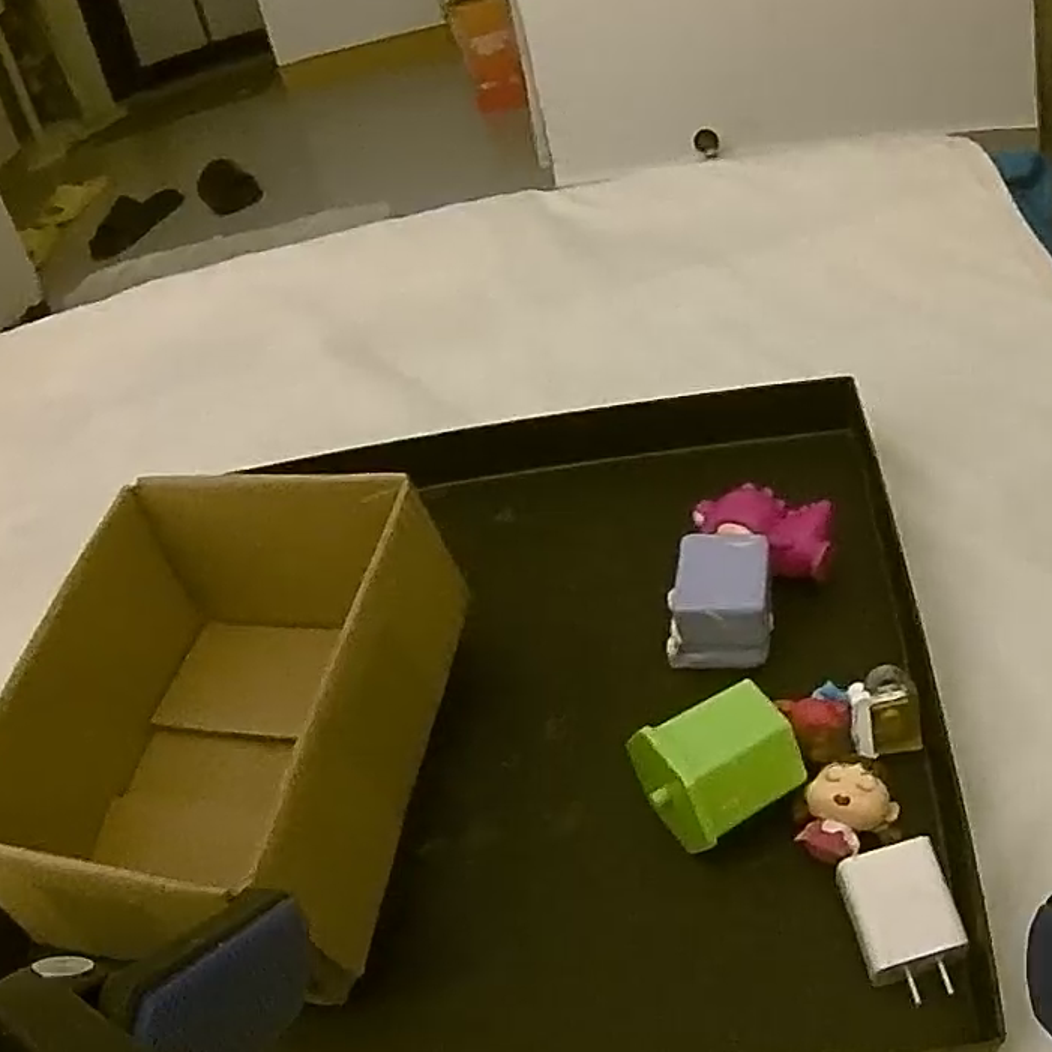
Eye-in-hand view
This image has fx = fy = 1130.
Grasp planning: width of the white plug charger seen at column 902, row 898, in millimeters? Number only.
36
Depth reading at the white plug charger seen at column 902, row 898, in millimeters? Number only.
374
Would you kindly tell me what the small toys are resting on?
A shallow black tray
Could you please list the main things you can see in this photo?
There is an open cardboard box, a green container, a blue-grey block-like object, a pink toy, some small figurines and a white plug-in charger, with dark shoe-like items on the floor behind.
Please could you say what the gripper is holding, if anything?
It doesn't appear to be holding anything
